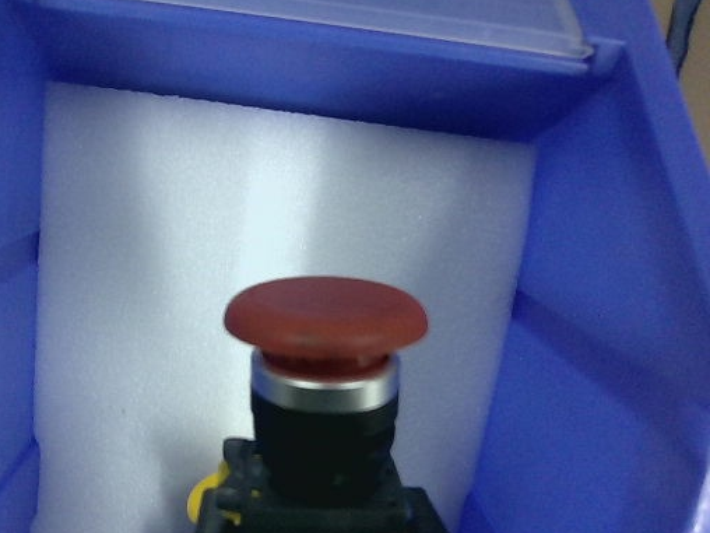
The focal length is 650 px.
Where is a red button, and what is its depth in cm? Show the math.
Location: (316, 328)
Edges: (227, 327), (426, 327)
Apparent size = 426 - 227 = 199 px
Actual size ≈ 4.2 cm
Distance from the camera = focal length * actual size / apparent size = 650 * 4.2 / 199 = 13.7 cm
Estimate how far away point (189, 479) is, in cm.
27.1
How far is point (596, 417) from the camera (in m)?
0.191
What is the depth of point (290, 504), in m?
0.138
